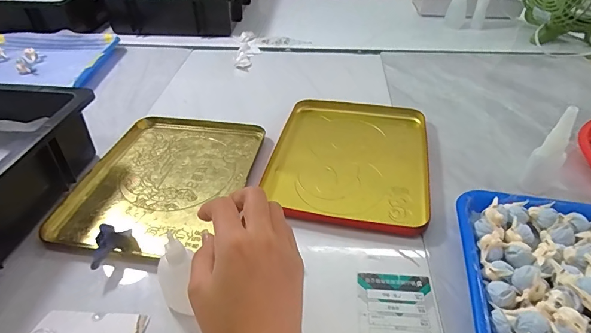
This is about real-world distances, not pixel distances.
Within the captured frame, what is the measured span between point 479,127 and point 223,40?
55.3 cm

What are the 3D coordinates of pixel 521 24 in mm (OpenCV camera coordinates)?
(530, -333, 886)

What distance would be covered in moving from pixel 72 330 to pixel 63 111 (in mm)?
260

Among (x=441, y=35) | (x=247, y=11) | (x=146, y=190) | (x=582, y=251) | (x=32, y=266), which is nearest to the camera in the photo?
(x=582, y=251)

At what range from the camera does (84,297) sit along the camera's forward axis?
14.15 inches

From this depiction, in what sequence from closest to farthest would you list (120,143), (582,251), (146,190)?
(582,251)
(146,190)
(120,143)

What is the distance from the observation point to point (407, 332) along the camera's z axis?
331 millimetres

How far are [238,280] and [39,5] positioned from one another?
3.008 ft

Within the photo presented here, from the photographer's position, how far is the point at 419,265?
0.383 meters

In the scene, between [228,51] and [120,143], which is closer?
[120,143]

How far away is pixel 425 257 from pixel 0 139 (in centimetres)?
57.2

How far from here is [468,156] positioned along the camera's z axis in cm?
51.9

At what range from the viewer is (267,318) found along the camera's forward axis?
0.234 metres

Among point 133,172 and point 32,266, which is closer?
point 32,266

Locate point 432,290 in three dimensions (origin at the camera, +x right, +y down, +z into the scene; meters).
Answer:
(0.131, 0.119, 0.362)

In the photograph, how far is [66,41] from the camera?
0.804m

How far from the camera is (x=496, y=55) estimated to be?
2.571ft

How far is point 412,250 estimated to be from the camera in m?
0.395

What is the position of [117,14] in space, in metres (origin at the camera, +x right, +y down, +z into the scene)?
(-0.424, -0.361, 0.900)

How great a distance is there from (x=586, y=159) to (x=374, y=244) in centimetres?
30.9

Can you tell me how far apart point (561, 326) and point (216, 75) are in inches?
25.05

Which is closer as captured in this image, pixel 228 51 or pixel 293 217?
pixel 293 217

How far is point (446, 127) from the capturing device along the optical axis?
22.55 inches
